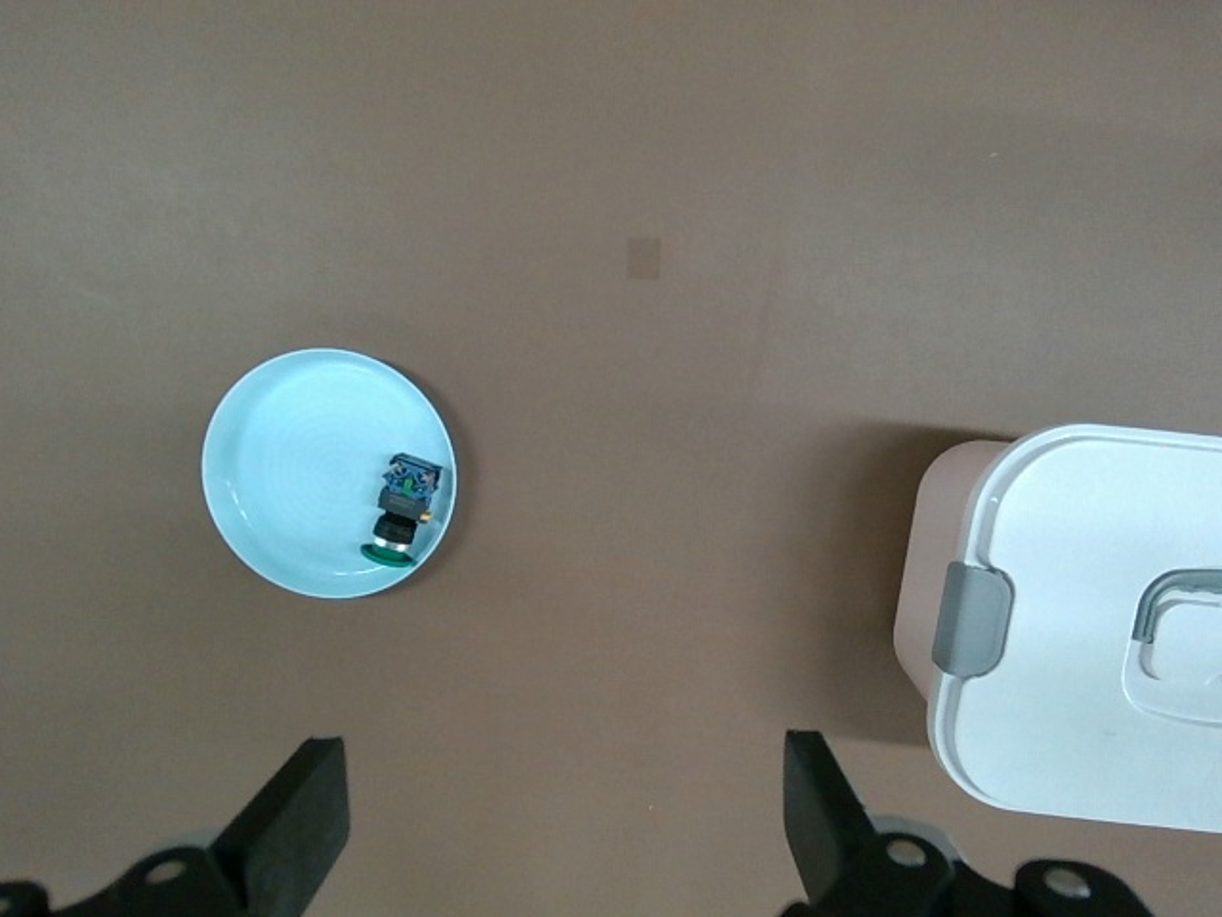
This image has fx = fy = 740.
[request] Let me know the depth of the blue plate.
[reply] 551 mm
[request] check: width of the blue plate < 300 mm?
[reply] yes
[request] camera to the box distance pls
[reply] 419 mm
